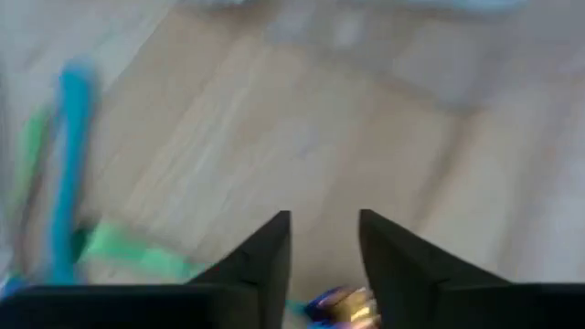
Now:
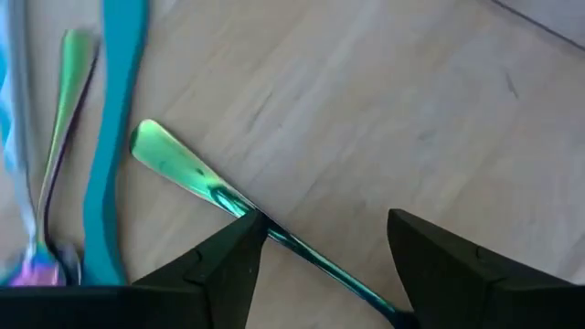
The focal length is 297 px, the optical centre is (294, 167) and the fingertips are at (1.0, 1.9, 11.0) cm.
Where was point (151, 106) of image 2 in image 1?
[94, 176]
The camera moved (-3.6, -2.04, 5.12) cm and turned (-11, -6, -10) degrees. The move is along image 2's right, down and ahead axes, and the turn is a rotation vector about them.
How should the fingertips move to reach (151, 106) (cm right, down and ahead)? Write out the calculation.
Same point in image 1: (94, 176)
Lens distortion: small, but the shift is too small to rely on once the turn is undone
Depth by eye ≈ 10.8 cm
Right of the camera = (x - centre x) × depth / focal length = (151 - 294) × 10.8 / 297 = -5.2 cm
Down from the camera = (y - centre y) × depth / focal length = (106 - 167) × 10.8 / 297 = -2.2 cm
Offset = (right, down, depth) - fingertips = (-5.2, -2.2, 10.8) - (1.0, 1.9, 11.0) = (-6.2, -4.1, -0.2) cm
Between the fingers? no
